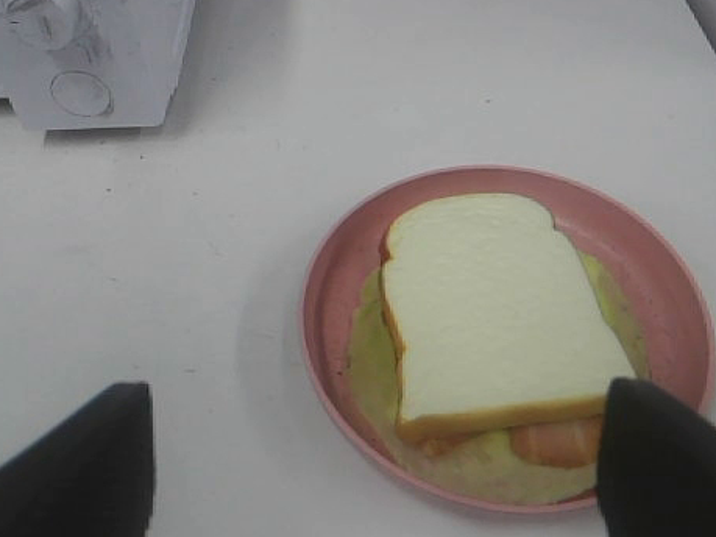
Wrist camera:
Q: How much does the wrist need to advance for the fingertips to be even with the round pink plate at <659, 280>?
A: That'd be 0.289 m.
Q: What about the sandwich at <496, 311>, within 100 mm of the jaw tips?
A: No
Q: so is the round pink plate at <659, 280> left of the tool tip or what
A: No
